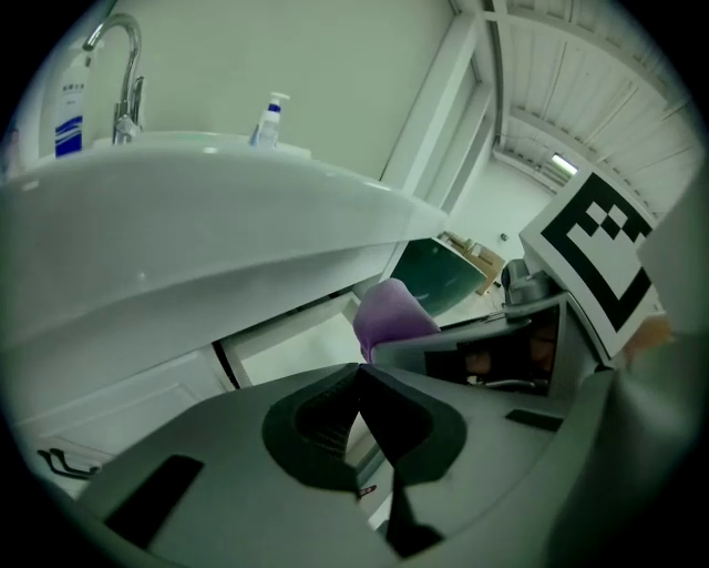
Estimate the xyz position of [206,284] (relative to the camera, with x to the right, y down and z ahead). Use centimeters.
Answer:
(-9.1, 0.1, 8.2)

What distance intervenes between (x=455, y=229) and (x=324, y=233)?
13.877 ft

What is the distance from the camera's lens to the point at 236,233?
0.05 m

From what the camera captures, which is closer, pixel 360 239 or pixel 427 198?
pixel 360 239

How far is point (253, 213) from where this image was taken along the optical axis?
0.05 meters

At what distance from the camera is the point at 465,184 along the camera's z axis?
212.3cm

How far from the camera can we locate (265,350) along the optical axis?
0.24 meters

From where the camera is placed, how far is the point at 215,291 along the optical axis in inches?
3.54

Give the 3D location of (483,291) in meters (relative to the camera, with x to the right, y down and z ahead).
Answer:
(2.056, 0.146, 2.323)

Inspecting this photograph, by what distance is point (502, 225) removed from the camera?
284.7cm

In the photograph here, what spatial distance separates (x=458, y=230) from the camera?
11.174 ft

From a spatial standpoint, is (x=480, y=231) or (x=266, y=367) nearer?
(x=266, y=367)

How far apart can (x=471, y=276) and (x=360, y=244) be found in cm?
77.2

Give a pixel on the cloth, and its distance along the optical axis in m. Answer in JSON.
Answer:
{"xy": [391, 311], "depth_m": 0.149}

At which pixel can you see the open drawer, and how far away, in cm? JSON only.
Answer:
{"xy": [294, 346], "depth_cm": 27.4}

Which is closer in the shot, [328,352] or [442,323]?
[328,352]

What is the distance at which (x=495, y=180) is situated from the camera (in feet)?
8.51

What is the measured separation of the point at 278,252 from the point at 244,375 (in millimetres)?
188

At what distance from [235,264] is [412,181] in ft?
4.43
